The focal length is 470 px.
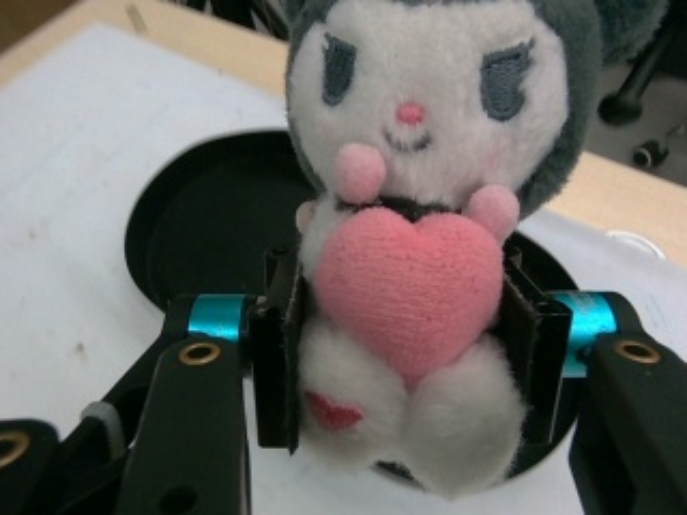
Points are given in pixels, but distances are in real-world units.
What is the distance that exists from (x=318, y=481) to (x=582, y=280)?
0.194m

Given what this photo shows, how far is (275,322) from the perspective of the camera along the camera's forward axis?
7.5 centimetres

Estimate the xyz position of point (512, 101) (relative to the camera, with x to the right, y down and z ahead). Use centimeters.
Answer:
(2.7, -2.5, 7.5)

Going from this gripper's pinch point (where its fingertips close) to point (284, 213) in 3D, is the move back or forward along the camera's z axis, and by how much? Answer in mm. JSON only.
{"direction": "forward", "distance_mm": 219}

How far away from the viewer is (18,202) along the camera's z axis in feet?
1.203

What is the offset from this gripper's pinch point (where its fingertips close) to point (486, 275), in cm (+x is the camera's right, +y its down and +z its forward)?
(1.6, -0.3, -3.6)

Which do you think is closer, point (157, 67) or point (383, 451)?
point (383, 451)

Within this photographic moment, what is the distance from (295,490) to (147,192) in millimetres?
215

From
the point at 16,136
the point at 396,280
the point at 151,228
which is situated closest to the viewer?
the point at 396,280

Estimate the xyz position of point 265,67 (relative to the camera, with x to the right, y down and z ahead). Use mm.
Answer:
(-71, -174, 424)

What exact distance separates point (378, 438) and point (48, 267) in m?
0.331

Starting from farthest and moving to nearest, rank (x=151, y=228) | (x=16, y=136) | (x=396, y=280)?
(x=16, y=136)
(x=151, y=228)
(x=396, y=280)

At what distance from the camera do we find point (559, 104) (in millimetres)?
76

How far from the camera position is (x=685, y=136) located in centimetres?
121.3

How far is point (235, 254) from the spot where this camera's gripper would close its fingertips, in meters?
0.220

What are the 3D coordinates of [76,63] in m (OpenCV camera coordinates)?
(-0.266, -0.194, 0.458)

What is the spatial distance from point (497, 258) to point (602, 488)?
37 mm

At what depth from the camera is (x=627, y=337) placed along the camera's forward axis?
7.3 centimetres

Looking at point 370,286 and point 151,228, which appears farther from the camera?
point 151,228

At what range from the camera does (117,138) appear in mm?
392

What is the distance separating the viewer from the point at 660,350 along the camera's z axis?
69mm

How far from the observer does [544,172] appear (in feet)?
0.271

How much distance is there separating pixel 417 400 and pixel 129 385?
46mm

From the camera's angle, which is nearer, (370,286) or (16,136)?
(370,286)

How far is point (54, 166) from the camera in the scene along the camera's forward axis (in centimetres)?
38.3

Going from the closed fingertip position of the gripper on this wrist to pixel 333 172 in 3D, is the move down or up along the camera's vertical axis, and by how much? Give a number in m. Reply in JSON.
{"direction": "up", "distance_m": 0.021}

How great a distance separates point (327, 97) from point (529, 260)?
229 millimetres
